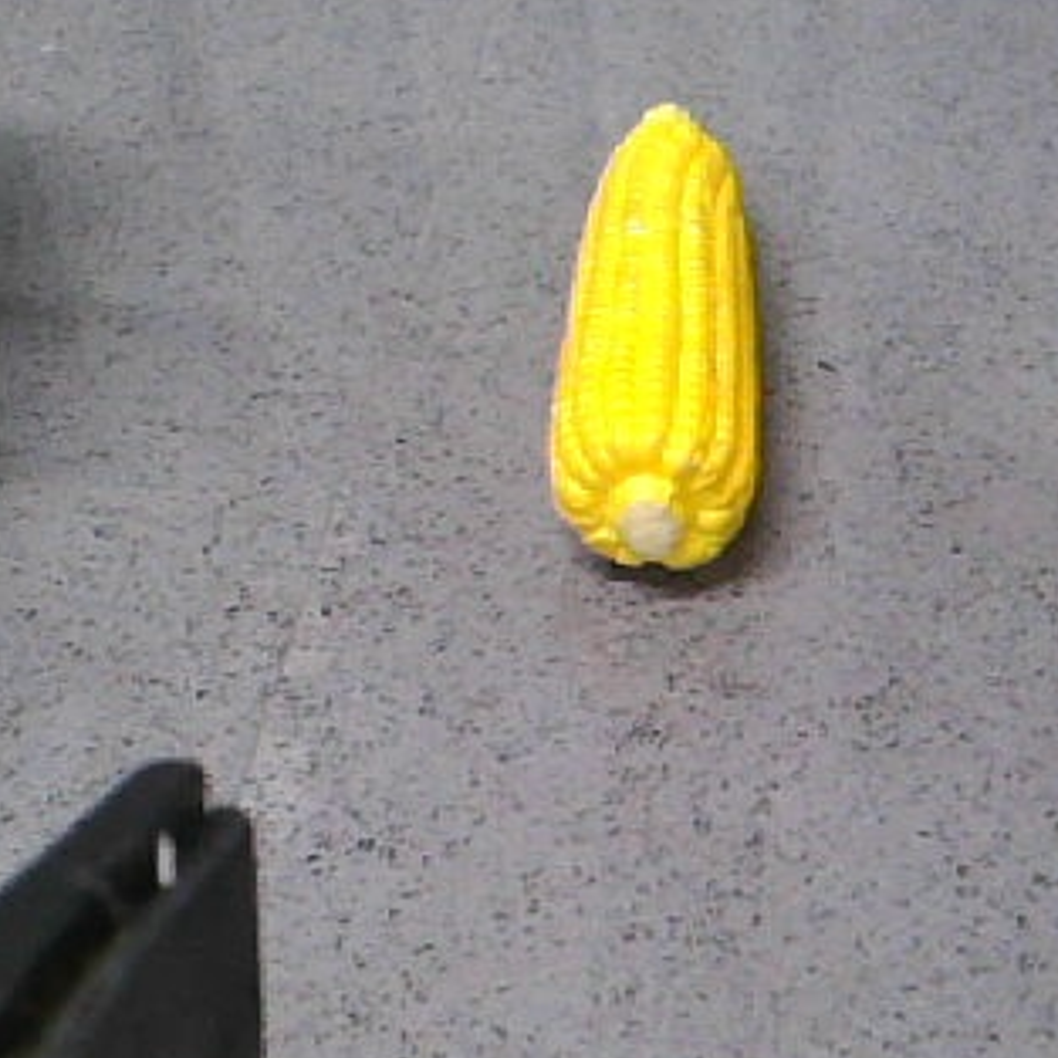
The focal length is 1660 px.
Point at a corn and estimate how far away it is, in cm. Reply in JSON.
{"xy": [660, 373], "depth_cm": 38.2}
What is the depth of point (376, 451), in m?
0.433
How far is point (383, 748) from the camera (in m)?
0.361
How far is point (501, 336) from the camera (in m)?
0.469
